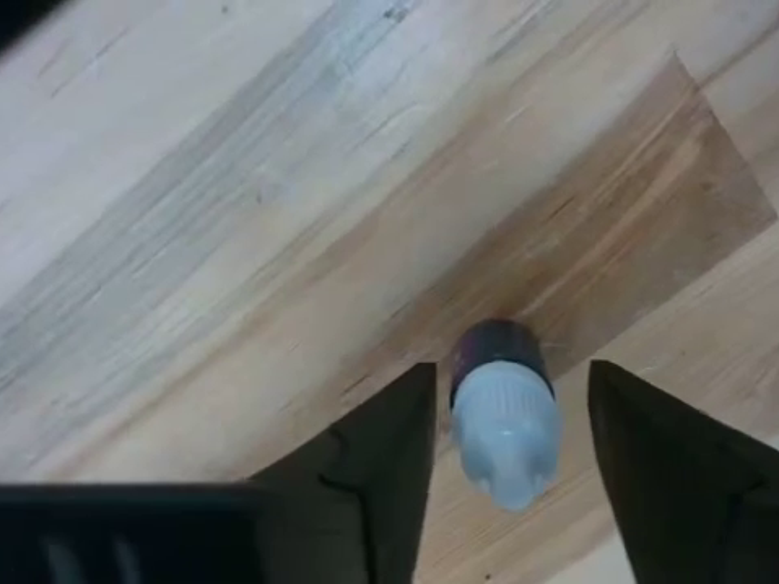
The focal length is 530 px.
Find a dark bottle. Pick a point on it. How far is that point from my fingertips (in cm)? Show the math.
Where the fingertips would meet: at (518, 388), depth ≈ 11.0 cm
Dark bottle: at (503, 404), depth ≈ 8.6 cm
Forward = object depth − fingertip depth = 8.6 − 11.0 = -2.4 cm
Right of the fingertips ≈ -0.5 cm
Down from the fingertips ≈ -0.2 cm
Total distance = √(forward² + right² + down²) = √((-2.4)² + (-0.5)² + (-0.2)²) = 2.5 cm
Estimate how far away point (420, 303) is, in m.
0.116
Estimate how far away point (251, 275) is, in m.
0.115
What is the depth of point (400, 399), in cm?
8.6
